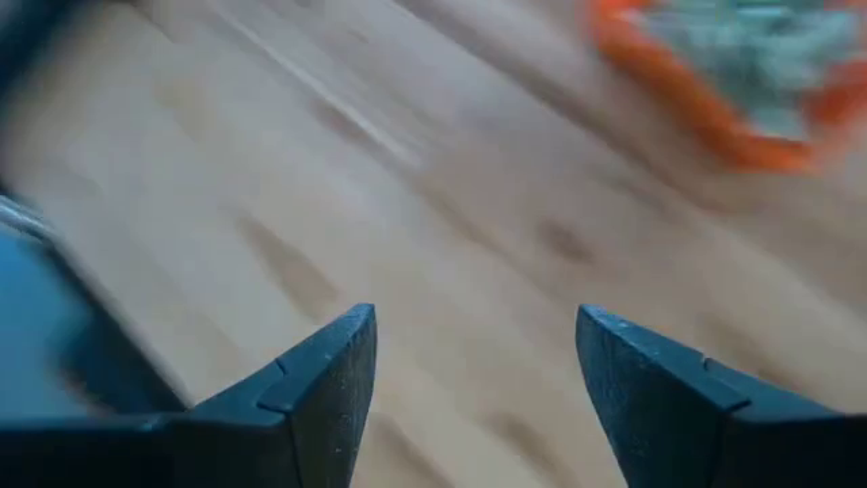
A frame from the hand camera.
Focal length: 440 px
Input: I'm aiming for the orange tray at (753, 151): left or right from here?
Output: Right.
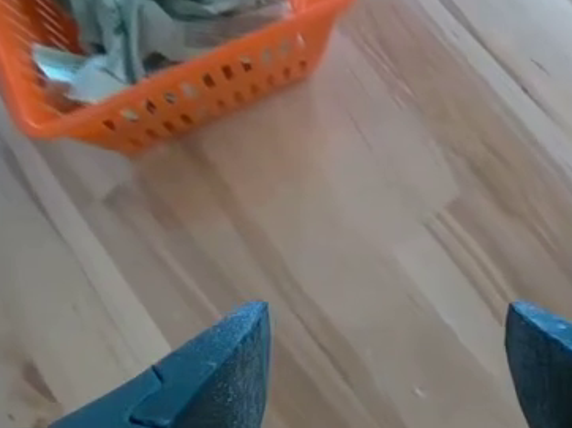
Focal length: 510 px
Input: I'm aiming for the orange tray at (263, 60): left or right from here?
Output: Left.
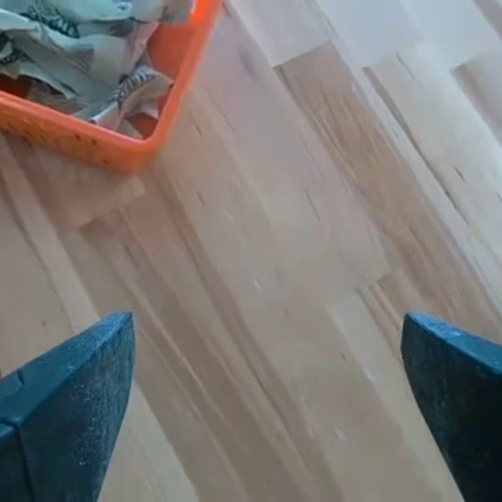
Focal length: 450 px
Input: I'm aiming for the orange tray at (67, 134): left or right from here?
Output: Left.
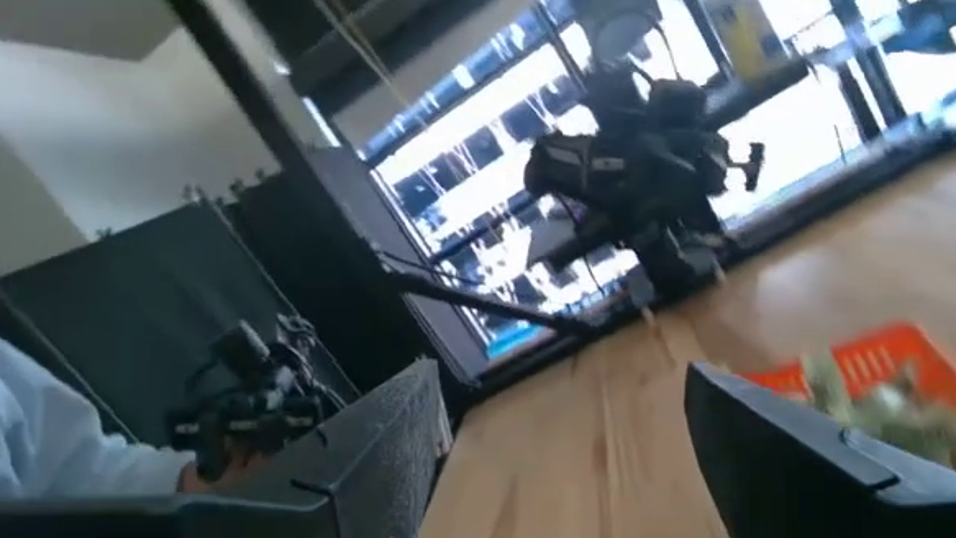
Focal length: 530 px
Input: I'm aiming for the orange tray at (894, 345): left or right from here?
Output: Right.
